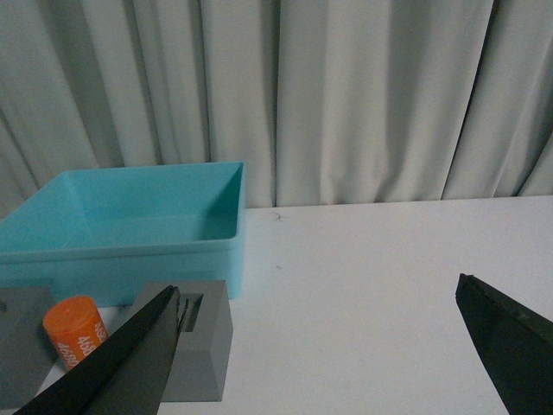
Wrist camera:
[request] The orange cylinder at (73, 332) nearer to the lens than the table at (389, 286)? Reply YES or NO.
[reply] YES
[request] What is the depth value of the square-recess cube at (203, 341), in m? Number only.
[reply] 0.301
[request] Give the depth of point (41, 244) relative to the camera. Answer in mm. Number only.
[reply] 514
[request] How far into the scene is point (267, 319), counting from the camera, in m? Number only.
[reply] 0.428
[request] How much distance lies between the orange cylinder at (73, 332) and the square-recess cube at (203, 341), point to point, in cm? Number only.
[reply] 13.1
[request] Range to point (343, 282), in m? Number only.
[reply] 0.482
